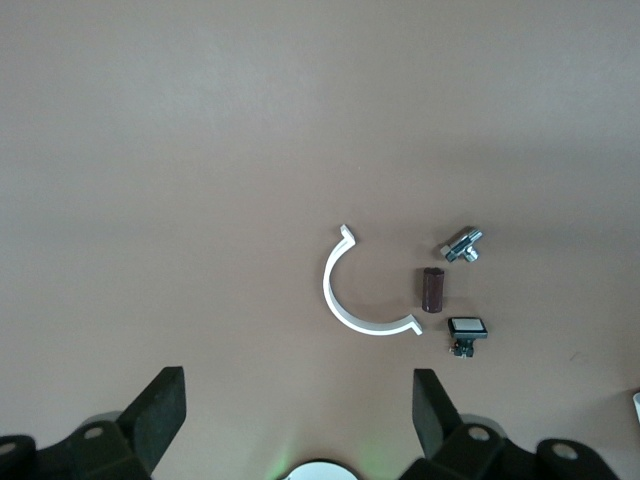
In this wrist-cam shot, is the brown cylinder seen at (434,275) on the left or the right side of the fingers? right
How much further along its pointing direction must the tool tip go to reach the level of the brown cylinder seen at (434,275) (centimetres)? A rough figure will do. 38 cm
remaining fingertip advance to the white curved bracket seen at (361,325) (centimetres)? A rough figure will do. 42 cm
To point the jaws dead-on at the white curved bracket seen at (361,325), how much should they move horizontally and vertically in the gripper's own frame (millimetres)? right by 68 mm, down by 98 mm
